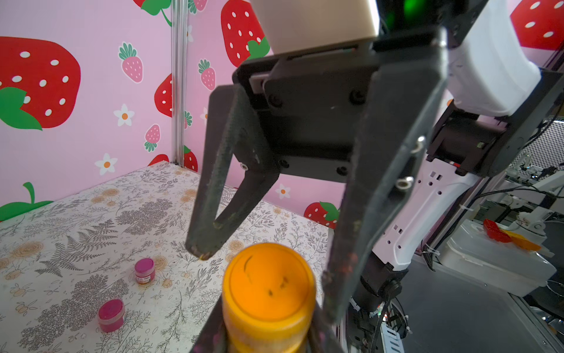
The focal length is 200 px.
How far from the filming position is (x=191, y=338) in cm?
32.7

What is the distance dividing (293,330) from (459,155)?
35.5cm

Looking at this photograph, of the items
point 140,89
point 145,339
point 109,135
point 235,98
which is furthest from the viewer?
point 140,89

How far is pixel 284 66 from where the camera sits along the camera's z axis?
0.093 meters

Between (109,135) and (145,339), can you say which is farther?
(109,135)

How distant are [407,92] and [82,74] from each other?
0.685 meters

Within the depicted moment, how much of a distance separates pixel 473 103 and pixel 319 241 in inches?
18.16

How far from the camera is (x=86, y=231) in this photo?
45.2 centimetres

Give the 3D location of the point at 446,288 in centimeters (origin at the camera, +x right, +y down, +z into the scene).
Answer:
(48.9, 28.2, 56.2)

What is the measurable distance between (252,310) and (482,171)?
359 millimetres

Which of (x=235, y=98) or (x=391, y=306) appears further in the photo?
(x=391, y=306)

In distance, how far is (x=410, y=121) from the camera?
0.061 metres

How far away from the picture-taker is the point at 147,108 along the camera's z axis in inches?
25.84

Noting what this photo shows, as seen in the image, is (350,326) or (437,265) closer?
(350,326)

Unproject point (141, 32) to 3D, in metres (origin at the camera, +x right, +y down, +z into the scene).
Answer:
(-0.379, -0.400, 0.561)

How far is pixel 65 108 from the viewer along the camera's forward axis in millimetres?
464

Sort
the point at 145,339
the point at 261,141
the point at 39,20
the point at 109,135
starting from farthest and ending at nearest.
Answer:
the point at 109,135 → the point at 39,20 → the point at 145,339 → the point at 261,141

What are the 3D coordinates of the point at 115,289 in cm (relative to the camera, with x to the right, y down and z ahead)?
(-29.6, 18.4, 36.4)

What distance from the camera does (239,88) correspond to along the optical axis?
99 millimetres

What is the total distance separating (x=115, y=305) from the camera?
1.028ft

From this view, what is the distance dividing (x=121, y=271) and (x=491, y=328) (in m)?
0.862

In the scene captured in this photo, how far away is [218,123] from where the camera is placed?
0.097m

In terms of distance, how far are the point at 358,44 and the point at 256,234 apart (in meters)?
0.531
